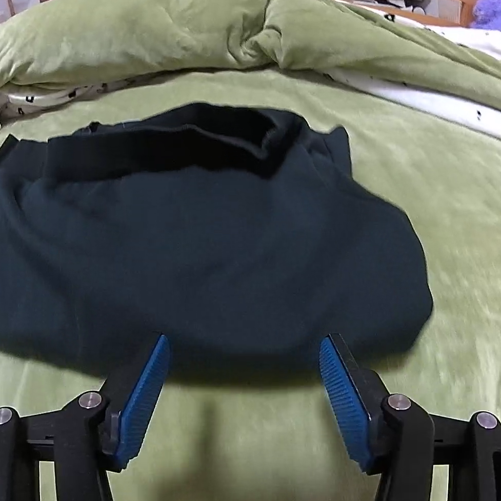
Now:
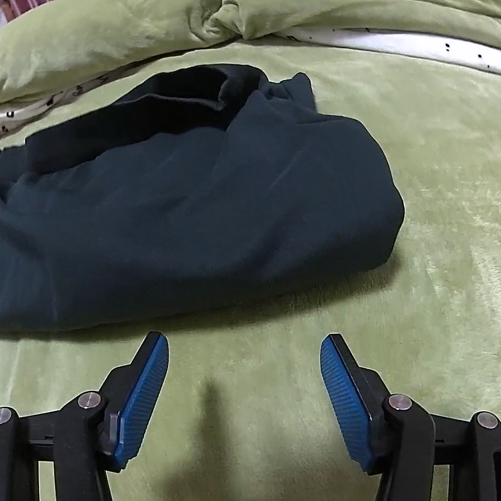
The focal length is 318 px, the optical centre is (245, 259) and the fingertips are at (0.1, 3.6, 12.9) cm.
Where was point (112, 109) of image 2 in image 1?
[149, 134]
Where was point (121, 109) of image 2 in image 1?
[159, 135]
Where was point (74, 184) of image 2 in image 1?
[96, 202]
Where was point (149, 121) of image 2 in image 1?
[186, 152]
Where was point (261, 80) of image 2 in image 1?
[302, 130]
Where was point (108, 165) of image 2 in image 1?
[135, 192]
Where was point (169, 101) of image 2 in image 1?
[210, 138]
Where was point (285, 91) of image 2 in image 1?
[325, 147]
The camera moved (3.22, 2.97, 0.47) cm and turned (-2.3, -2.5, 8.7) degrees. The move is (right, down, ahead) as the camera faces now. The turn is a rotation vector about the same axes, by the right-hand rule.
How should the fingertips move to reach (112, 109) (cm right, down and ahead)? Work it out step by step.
Same point in image 1: (149, 134)
Lens distortion: too large to triangulate
Depth by eye ~ 25.9 cm
Right of the camera ~ -12.7 cm
Down from the camera ~ -14.3 cm
Offset = (right, down, depth) - fingertips = (-12.7, -14.3, 25.9) - (0.1, 3.6, 12.9) = (-12.8, -17.9, 13.0) cm
Between the fingers? no
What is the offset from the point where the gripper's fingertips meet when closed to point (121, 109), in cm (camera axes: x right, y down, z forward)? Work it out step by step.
Same point in image 1: (159, 135)
Lens distortion: too large to triangulate
Depth by eye ~ 25.8 cm
Right of the camera ~ -11.6 cm
Down from the camera ~ -14.1 cm
Offset = (right, down, depth) - fingertips = (-11.6, -14.1, 25.8) - (0.1, 3.6, 12.9) = (-11.7, -17.7, 12.9) cm
Between the fingers? no
